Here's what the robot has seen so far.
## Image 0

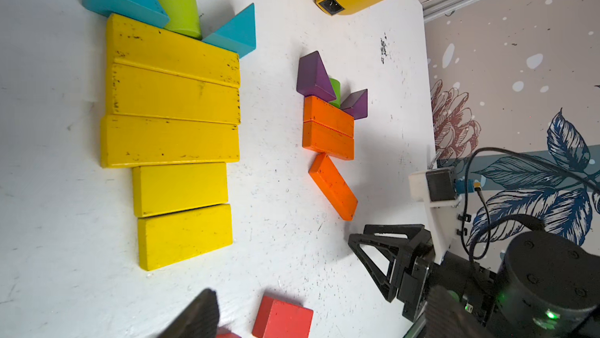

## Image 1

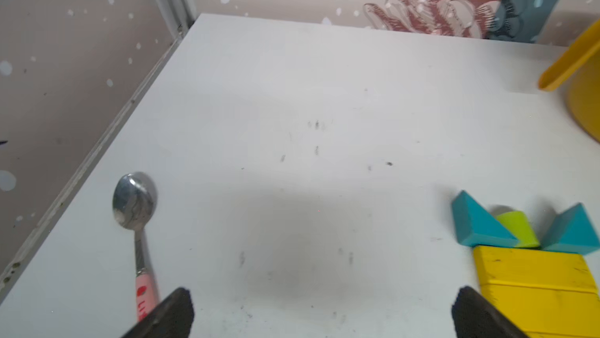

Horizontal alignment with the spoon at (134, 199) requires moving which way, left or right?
left

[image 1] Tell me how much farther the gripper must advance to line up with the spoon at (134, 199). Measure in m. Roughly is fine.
0.14

